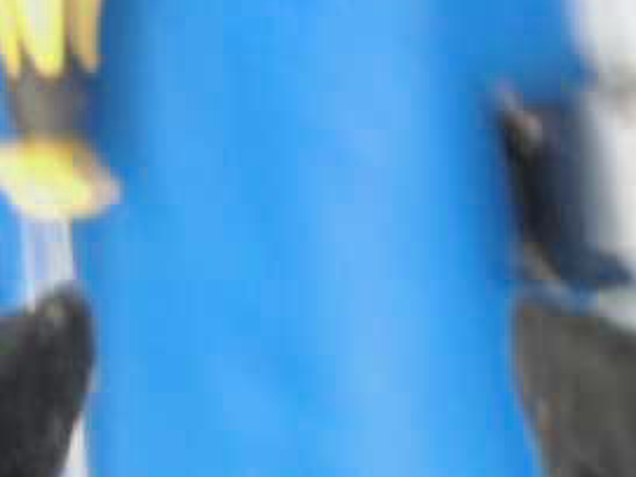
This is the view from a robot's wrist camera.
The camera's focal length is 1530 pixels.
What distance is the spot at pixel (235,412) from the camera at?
340 millimetres
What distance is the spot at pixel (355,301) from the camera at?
337 millimetres
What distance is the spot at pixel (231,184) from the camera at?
338 millimetres
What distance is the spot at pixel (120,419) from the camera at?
340 millimetres
